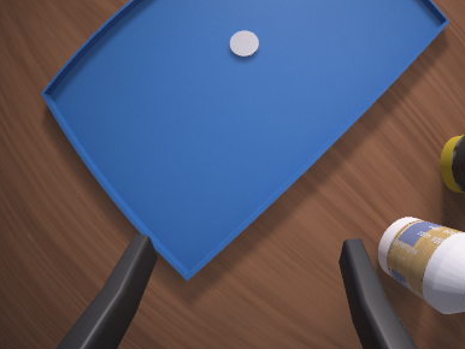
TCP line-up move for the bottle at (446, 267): Right 10.6cm; down 3.1cm.
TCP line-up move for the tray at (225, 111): Left 2.2cm; up 2.1cm.
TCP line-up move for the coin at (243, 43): Left 1.0cm; up 6.6cm.
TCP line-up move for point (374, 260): Right 9.2cm; down 8.3cm.
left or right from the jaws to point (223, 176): Left.
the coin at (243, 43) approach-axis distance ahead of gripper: 13.2cm.
